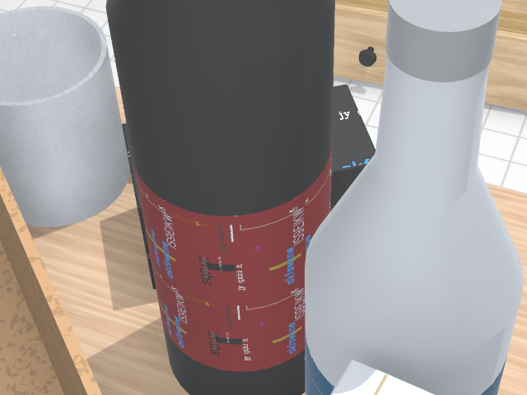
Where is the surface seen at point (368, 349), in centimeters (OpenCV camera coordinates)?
(3.5, 5.0, 33.5)

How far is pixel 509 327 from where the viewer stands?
0.345 m

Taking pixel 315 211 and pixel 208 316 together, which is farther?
pixel 208 316

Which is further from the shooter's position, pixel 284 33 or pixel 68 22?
pixel 68 22

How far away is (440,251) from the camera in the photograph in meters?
0.315

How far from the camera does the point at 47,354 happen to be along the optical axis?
557 mm

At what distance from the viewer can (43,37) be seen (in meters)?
0.626

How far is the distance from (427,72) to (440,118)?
0.017 m

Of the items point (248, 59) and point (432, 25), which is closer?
point (432, 25)

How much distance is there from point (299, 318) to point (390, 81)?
22.0cm

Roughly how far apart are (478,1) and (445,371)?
0.129 m

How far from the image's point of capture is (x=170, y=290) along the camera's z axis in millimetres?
476

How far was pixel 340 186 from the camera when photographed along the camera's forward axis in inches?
22.07

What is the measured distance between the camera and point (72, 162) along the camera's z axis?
0.592 metres

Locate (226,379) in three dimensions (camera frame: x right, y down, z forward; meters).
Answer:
(-0.019, 0.091, 0.509)

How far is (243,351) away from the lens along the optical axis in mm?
489

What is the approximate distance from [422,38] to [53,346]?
10.28 inches
